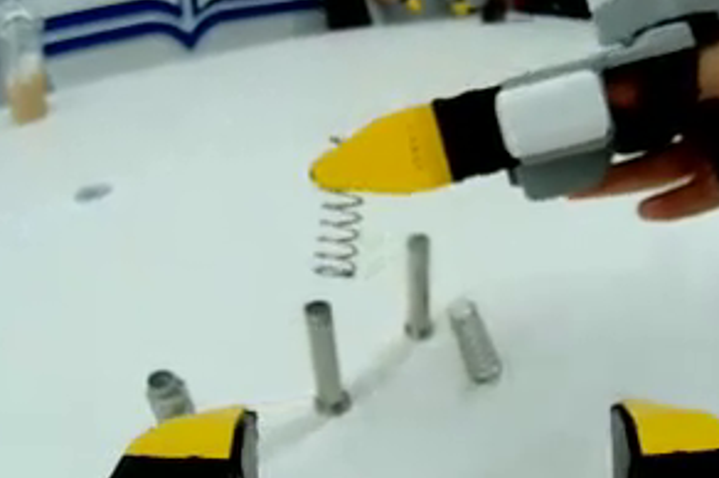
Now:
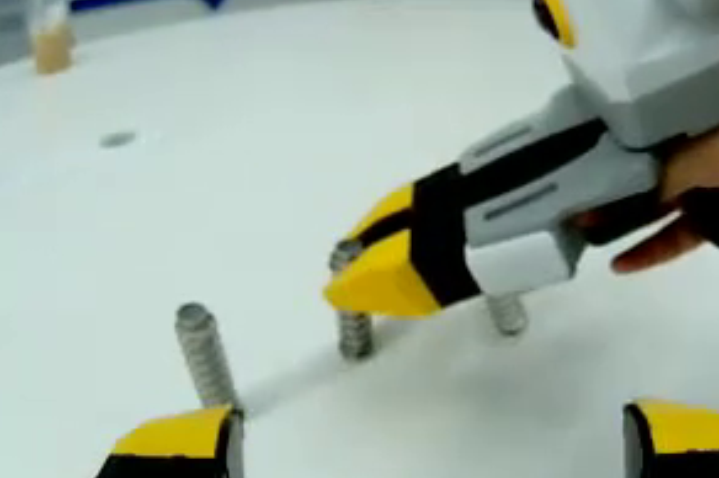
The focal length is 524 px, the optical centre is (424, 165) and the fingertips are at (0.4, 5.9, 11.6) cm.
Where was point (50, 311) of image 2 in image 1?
[30, 373]
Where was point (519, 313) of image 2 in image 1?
[491, 360]
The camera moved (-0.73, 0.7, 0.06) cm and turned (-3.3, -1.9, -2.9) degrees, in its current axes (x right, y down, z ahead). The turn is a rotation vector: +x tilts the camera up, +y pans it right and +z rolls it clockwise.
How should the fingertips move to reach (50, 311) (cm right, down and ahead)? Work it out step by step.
Match in image 1: (30, 373)
Lens distortion: too large to triangulate
Depth: about 22.5 cm
Right of the camera: about -20.5 cm
Down from the camera: about 8.0 cm
Offset = (right, down, depth) - fingertips = (-20.5, 8.0, 22.5) - (0.4, 5.9, 11.6) = (-20.9, 2.1, 10.9) cm
Would closing now pinch that exact spot? no
